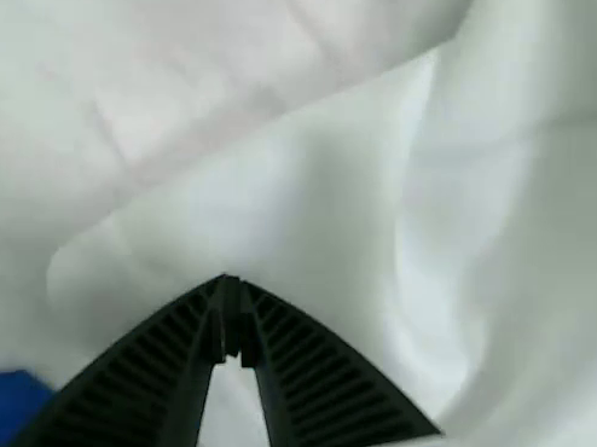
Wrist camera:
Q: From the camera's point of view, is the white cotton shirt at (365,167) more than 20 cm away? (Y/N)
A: N
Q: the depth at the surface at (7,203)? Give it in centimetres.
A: 11.7 cm
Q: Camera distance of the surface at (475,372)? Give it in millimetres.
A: 149 mm
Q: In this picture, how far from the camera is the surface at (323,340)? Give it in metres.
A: 0.107 m
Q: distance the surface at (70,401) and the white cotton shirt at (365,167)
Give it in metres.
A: 0.073 m
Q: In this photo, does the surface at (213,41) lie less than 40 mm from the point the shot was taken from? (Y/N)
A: N
